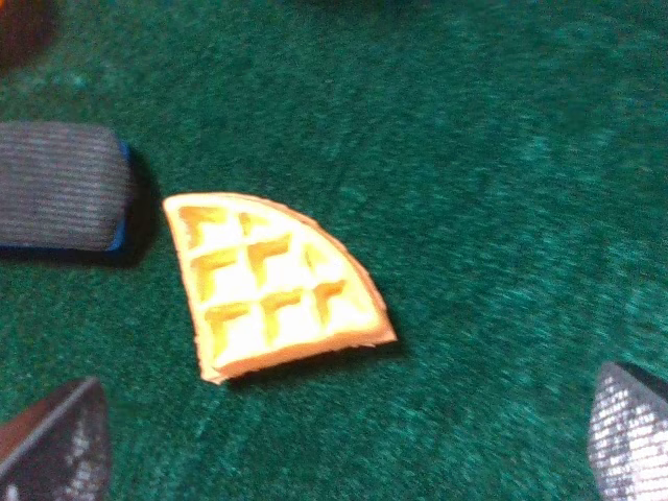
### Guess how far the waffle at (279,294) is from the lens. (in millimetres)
The distance between the lens and the waffle at (279,294) is 266 millimetres.

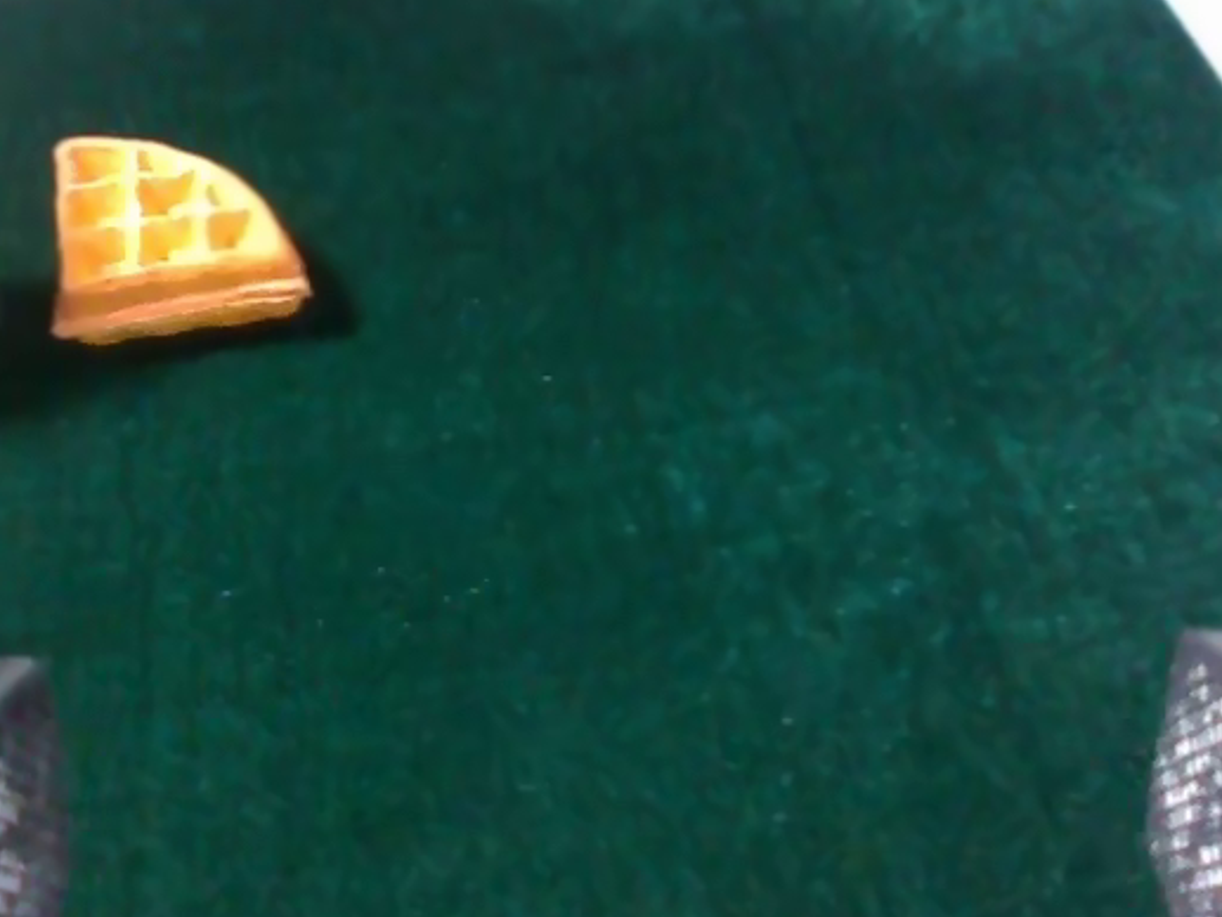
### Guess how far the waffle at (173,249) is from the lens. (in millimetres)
The distance between the lens and the waffle at (173,249) is 491 millimetres.

